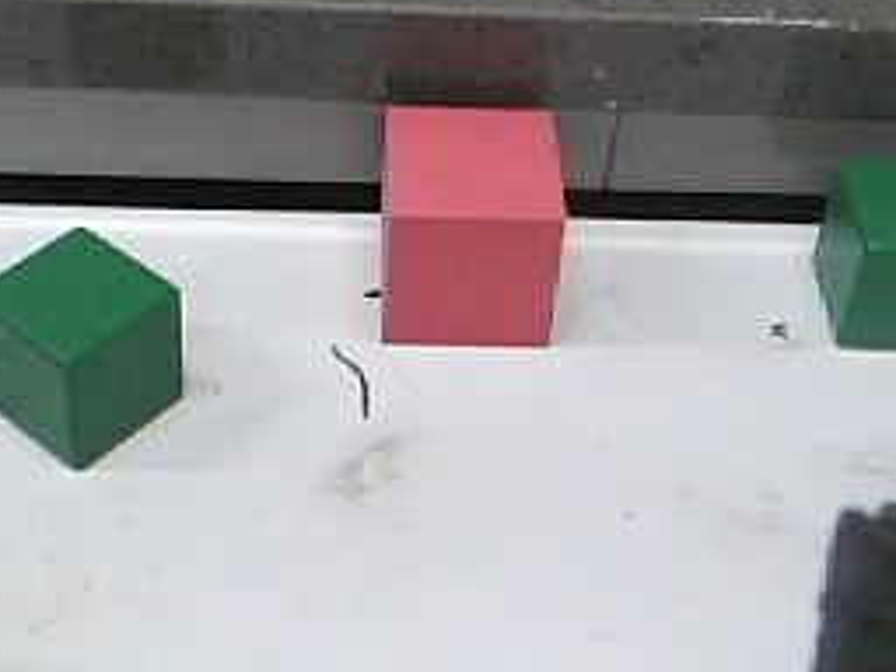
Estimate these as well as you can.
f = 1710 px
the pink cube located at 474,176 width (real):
57 mm
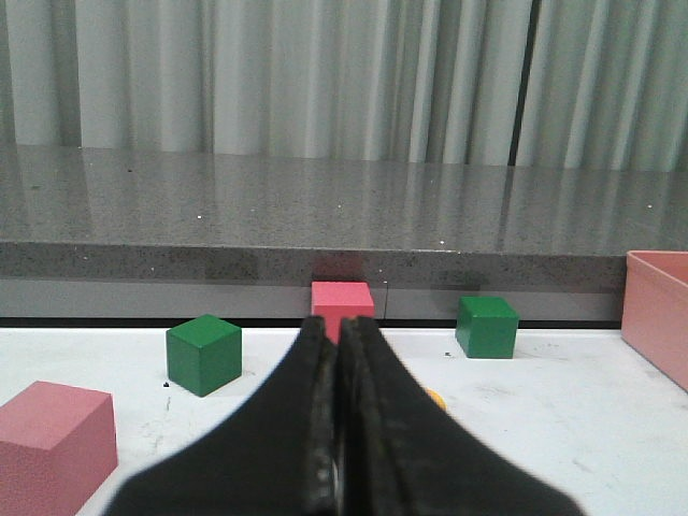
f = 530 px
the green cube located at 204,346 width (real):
65 mm
